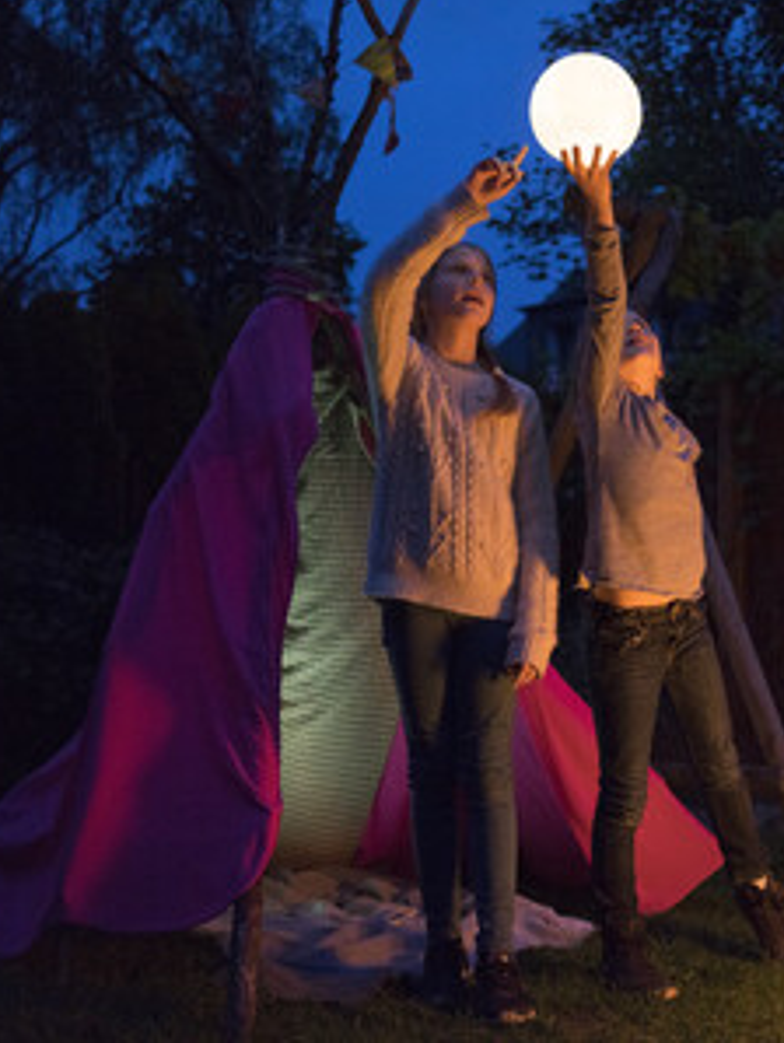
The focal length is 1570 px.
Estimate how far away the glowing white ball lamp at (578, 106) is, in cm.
386.3
